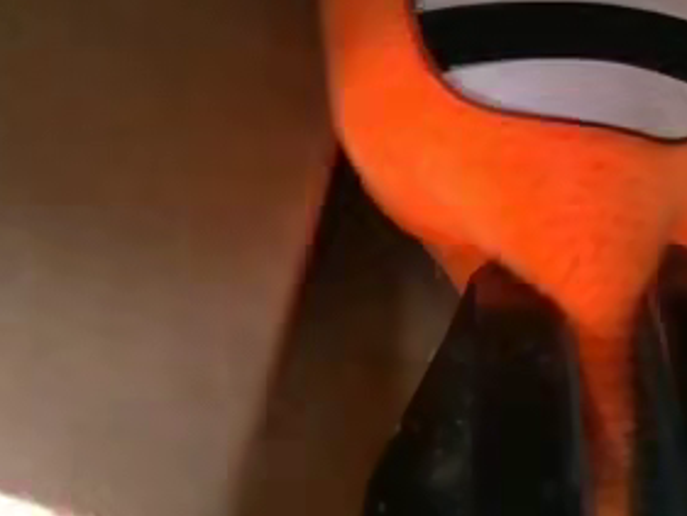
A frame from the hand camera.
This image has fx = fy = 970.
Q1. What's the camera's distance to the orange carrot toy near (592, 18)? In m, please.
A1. 0.090 meters

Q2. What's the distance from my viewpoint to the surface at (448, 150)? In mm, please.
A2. 91 millimeters

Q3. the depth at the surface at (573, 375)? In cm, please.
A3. 7.4 centimeters

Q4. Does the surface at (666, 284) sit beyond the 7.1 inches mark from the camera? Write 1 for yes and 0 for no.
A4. 0

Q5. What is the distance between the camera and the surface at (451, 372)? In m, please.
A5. 0.075 meters

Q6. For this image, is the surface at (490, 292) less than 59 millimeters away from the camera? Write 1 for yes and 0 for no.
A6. 0

